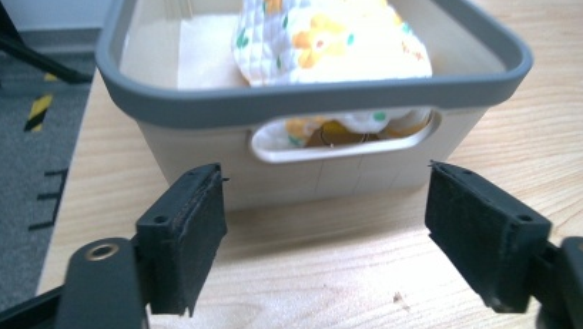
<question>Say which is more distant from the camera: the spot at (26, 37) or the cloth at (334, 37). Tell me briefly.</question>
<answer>That would be the spot at (26, 37).</answer>
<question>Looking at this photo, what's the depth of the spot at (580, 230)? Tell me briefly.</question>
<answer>Maybe 19.2 cm.</answer>
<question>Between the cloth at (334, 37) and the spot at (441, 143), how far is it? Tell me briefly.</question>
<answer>That's roughly 7.6 cm.</answer>
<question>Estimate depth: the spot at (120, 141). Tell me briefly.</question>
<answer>It's 20.9 cm away.</answer>
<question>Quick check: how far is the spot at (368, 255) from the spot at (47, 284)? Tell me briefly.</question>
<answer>Estimated: 15.9 cm.</answer>
